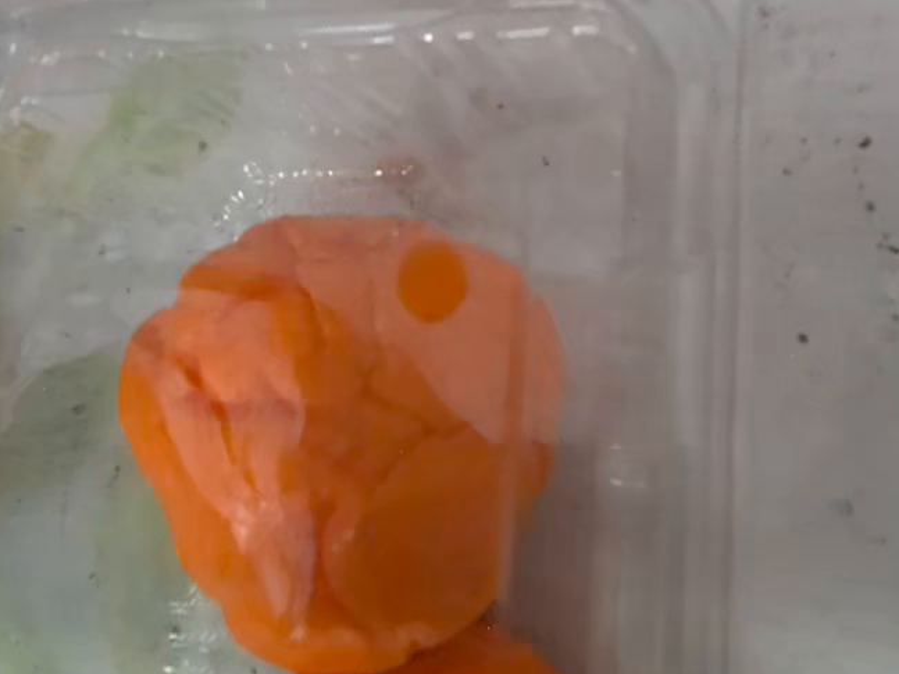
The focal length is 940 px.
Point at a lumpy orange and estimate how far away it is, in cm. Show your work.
Location: (343, 377)
Endpoints: (169, 522), (556, 333)
Apparent size = sqrt((556 - 169)**2 + (522 - 333)**2) = 431 px
True size ~ 6.7 cm
Depth = focal length * true size / apparent size = 940 * 6.7 / 431 = 14.6 cm
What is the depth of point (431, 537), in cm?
13.8
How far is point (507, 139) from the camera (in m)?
0.18
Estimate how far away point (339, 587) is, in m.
0.13
